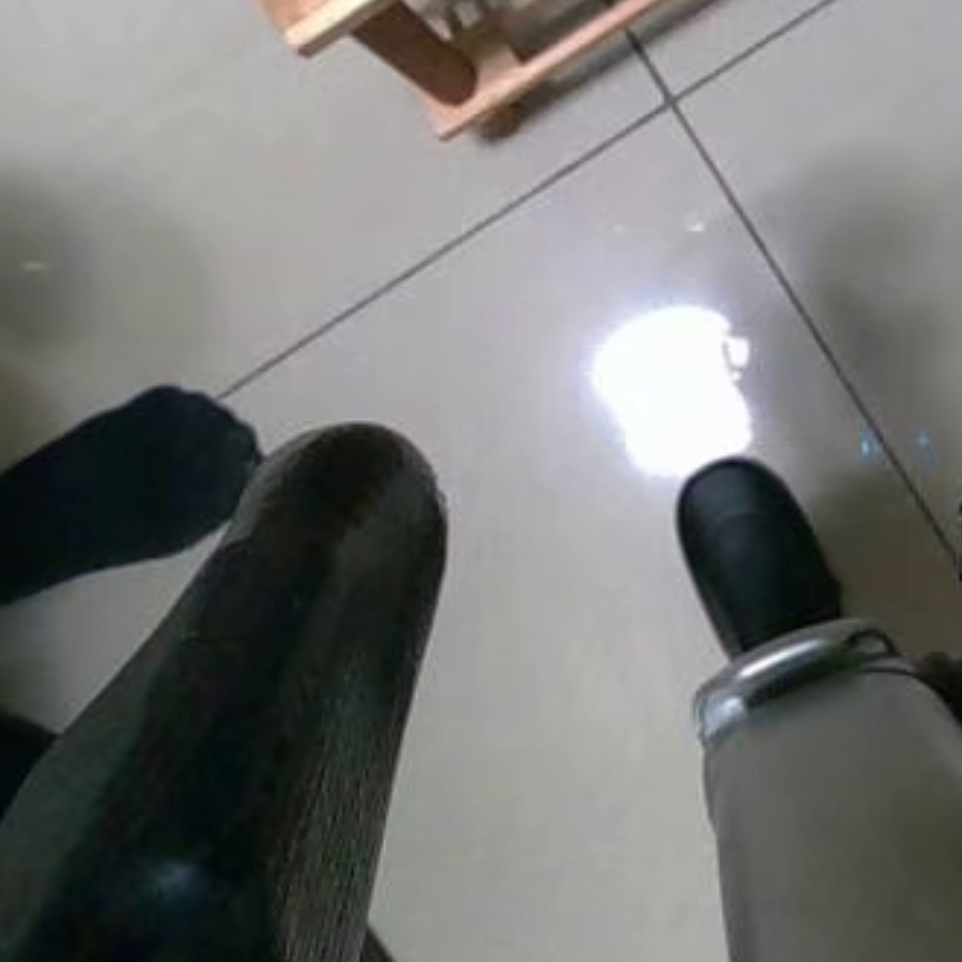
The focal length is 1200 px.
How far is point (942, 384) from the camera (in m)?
0.65
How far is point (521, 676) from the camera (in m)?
0.69
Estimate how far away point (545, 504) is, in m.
0.69
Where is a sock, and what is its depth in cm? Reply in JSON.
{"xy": [144, 475], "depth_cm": 68.3}
